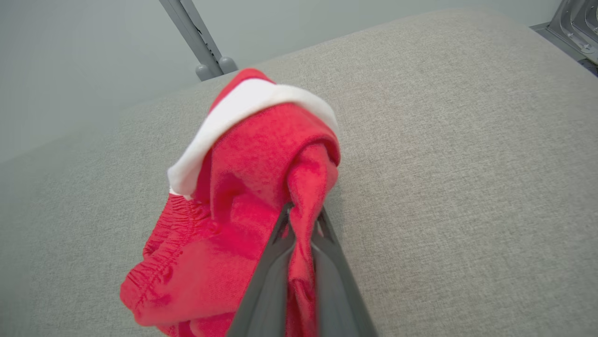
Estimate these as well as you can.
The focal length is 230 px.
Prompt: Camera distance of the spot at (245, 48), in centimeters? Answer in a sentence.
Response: The range from the camera to the spot at (245, 48) is 58.8 centimeters.

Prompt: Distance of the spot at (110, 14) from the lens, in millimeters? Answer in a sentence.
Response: Seen from the camera, the spot at (110, 14) lies at a depth of 487 millimeters.

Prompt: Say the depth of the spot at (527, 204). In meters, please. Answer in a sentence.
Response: In camera coordinates, the spot at (527, 204) has a depth of 0.142 meters.

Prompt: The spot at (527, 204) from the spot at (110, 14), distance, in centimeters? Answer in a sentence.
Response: As the crow flies, the spot at (527, 204) to the spot at (110, 14) is 77.3 centimeters.

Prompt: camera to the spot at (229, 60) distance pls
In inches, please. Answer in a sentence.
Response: Measured from the camera, the spot at (229, 60) is 23.7 inches away.

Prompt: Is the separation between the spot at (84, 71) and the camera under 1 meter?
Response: yes

